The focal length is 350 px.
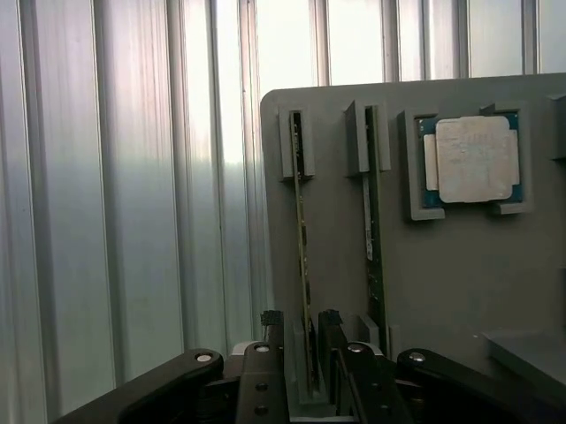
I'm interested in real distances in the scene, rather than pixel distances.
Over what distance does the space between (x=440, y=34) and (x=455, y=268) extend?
132mm

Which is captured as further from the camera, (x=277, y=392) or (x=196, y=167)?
(x=196, y=167)

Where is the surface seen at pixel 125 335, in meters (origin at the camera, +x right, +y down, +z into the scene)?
(-0.088, 0.066, 0.193)

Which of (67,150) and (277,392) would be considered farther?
(67,150)

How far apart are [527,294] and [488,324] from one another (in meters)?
0.027

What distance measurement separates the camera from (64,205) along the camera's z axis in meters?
0.191

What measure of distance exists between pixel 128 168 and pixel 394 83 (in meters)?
0.153

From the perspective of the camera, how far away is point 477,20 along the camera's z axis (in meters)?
0.195

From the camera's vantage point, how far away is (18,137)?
0.190 metres

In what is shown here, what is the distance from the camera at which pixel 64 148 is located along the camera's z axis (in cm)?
19.1

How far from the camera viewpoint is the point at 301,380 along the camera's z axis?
0.171m

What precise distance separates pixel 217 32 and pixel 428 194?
0.145 m

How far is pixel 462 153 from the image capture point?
175 mm

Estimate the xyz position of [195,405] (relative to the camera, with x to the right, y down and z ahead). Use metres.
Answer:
(-0.023, 0.052, 0.094)

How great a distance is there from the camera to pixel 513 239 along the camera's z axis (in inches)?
7.47

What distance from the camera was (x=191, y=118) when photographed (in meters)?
0.193

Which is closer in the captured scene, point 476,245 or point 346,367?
point 346,367
